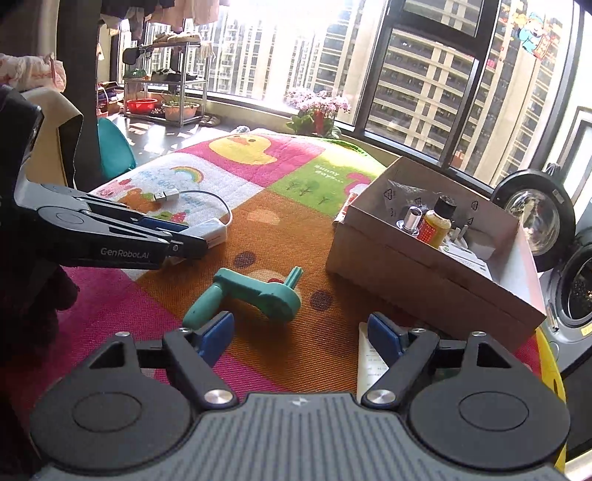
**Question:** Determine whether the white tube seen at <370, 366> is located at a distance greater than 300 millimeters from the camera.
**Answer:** Nope.

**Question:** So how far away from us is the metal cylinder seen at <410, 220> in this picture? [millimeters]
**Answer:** 214 millimeters.

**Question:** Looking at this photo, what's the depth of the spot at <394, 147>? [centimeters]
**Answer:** 184.3 centimeters.

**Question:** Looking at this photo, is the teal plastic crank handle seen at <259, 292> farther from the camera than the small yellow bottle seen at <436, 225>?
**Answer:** Nope.

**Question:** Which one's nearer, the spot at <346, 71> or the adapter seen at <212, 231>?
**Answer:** The adapter seen at <212, 231>.

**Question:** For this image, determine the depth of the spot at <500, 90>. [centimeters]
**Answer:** 129.9 centimeters.

